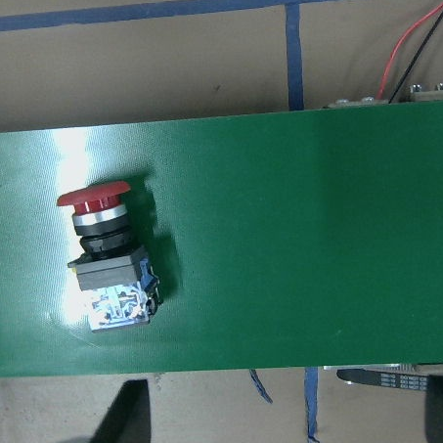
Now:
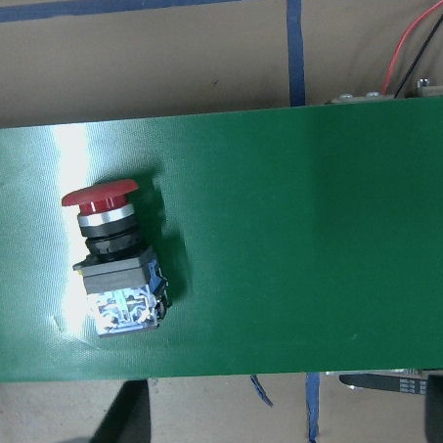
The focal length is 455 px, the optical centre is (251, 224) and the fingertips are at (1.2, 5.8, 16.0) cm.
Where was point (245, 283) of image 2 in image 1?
[236, 281]
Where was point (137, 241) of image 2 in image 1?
[129, 239]
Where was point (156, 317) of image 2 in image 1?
[147, 313]
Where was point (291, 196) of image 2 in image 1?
[286, 196]
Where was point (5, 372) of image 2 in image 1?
[2, 367]
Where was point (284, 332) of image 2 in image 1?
[279, 327]
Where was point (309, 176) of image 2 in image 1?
[306, 177]
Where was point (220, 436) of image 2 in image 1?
[221, 433]
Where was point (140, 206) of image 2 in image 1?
[132, 207]
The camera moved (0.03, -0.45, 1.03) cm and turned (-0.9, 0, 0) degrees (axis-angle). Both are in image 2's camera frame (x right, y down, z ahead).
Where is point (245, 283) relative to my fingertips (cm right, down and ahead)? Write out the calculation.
Same point in image 1: (236, 281)
Lens distortion: small
Without the rotation = (236, 281) rotated by (0.9, 0, 0) degrees = (236, 274)
Disparity in x = 236 - 245 = -9 px, too small to triangulate
Depth by eye: about 25.9 cm
Right of the camera = (x - centre x) * depth / focal length = (245 - 251) * 25.9 / 455 = -0.3 cm
Down from the camera = (y - centre y) * depth / focal length = (283 - 224) * 25.9 / 455 = 3.4 cm
Offset = (right, down, depth) - fingertips = (-0.3, 3.4, 25.9) - (1.2, 5.8, 16.0) = (-1.5, -2.4, 9.9) cm
Would the fingertips close on that exact spot? no
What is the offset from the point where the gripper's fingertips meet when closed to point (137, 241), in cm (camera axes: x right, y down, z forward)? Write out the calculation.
Same point in image 1: (129, 239)
Lens distortion: small
Without the rotation = (129, 239) rotated by (0.9, 0, 0) degrees = (129, 232)
Disparity in y = 232 - 241 = -9 px, too small to triangulate
Depth by eye: about 24.7 cm
Right of the camera = (x - centre x) * depth / focal length = (137 - 251) * 24.7 / 455 = -6.2 cm
Down from the camera = (y - centre y) * depth / focal length = (241 - 224) * 24.7 / 455 = 0.9 cm
Offset = (right, down, depth) - fingertips = (-6.2, 0.9, 24.7) - (1.2, 5.8, 16.0) = (-7.4, -4.9, 8.7) cm
Would the fingertips close on that exact spot? no
